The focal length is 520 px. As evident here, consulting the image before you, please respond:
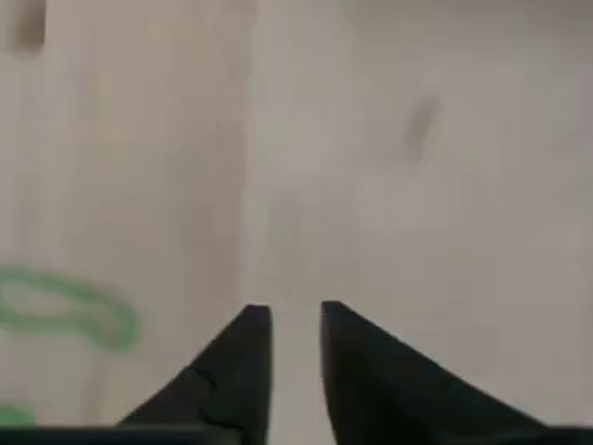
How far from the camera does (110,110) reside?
22.2 cm

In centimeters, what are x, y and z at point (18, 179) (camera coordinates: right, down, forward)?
(-12.6, -2.0, 22.5)

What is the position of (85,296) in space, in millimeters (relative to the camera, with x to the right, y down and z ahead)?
(-95, 33, 226)

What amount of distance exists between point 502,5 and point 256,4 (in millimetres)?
98

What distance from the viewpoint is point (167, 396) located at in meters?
0.065

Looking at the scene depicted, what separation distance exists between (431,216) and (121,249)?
0.133m

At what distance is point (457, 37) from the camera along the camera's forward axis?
0.708 ft

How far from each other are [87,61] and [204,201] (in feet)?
0.265

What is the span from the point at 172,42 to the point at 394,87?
0.312 feet

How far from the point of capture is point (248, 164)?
221 mm

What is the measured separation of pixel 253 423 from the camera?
6.5 cm

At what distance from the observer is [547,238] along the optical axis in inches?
8.57

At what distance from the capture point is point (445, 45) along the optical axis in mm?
216

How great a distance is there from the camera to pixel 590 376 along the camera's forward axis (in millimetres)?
219

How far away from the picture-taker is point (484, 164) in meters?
0.218

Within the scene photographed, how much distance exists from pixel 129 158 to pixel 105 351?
0.285 feet

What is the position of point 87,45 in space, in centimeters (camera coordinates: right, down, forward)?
(-9.2, -7.8, 22.2)

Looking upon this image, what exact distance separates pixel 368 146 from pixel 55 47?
0.144 m
